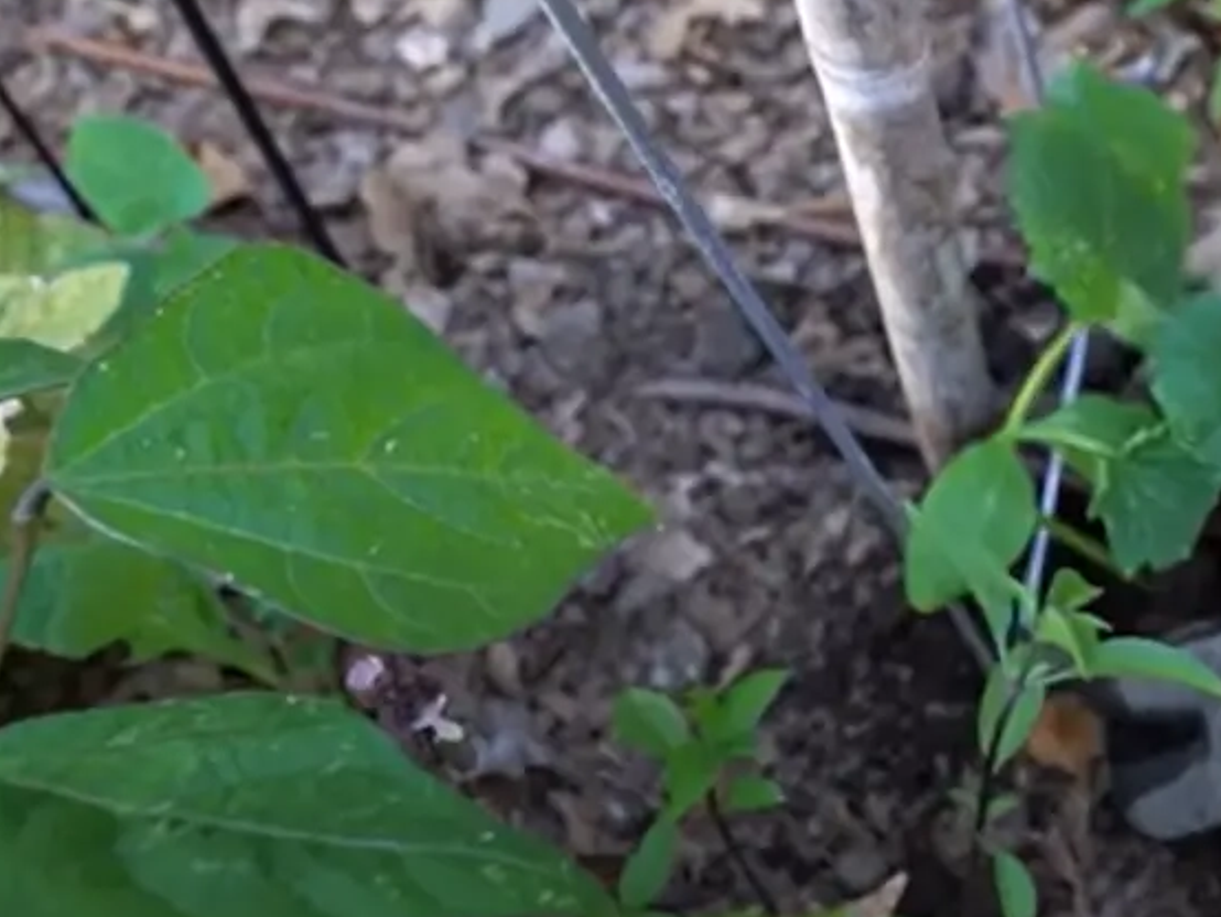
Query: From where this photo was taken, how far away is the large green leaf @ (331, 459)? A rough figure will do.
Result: Close to 59 centimeters.
